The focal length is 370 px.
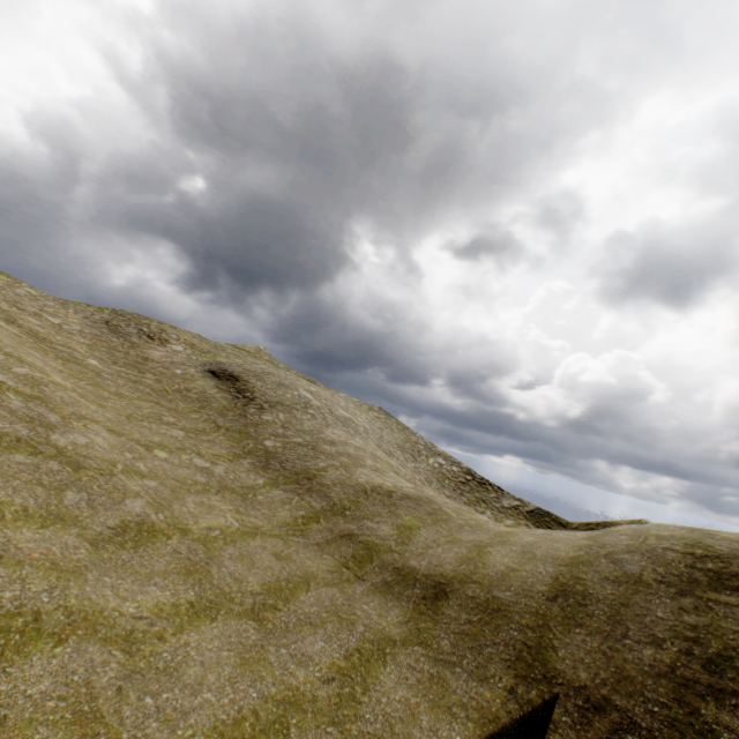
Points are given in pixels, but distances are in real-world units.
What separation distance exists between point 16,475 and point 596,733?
14718 millimetres

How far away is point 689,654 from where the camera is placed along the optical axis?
897cm

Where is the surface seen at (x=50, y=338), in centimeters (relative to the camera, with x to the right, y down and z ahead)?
(-1940, -186, 2245)

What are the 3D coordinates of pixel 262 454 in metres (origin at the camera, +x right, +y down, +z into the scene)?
(-5.76, 4.58, 19.94)

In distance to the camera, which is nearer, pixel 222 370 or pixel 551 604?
pixel 551 604

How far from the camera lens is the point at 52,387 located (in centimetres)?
1448

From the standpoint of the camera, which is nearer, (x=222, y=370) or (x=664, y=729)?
(x=664, y=729)

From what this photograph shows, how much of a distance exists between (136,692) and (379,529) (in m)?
9.95

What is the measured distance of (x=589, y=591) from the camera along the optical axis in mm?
11125

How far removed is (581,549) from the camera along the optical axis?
43.6ft

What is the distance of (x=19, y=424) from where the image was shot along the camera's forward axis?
11180 mm

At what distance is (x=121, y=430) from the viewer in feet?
50.9

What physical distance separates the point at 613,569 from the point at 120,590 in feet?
45.8

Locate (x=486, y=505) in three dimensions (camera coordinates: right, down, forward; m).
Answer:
(11.40, 13.20, 35.94)

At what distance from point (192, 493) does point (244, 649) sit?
6.96 metres

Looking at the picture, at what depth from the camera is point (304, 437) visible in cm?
2334

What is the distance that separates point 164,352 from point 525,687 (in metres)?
33.8

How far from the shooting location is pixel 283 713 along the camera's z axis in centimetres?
715

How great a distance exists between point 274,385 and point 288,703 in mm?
25290

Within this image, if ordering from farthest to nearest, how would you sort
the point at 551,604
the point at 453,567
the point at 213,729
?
the point at 453,567, the point at 551,604, the point at 213,729

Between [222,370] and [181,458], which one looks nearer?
[181,458]

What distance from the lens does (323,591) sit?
1112 centimetres

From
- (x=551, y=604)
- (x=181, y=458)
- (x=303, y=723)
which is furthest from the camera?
(x=181, y=458)
